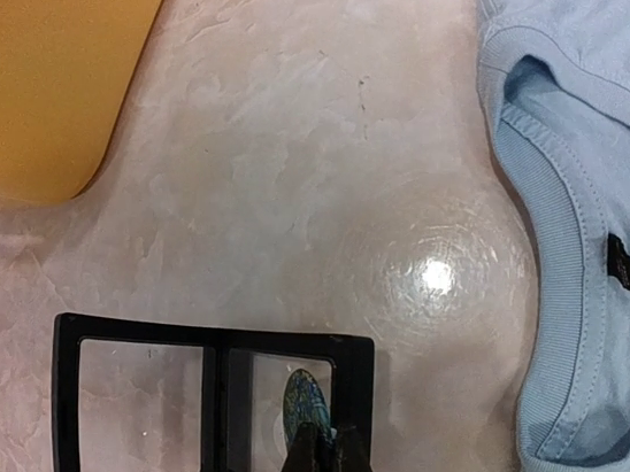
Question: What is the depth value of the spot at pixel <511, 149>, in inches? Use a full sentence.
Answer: The distance from the camera to the spot at pixel <511, 149> is 5.2 in.

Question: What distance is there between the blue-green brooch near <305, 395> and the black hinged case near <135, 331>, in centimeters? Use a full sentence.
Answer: The distance separating the blue-green brooch near <305, 395> and the black hinged case near <135, 331> is roughly 5.8 cm.

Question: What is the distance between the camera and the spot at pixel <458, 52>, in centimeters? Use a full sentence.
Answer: The spot at pixel <458, 52> lies at roughly 15.8 cm from the camera.

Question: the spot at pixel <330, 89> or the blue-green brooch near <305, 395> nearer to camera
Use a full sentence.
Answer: Comparing how far the spot at pixel <330, 89> and the blue-green brooch near <305, 395> are from the camera, the nearer is the blue-green brooch near <305, 395>.

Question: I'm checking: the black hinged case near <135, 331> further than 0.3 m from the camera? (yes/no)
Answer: no

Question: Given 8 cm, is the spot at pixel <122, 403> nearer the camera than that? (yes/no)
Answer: no

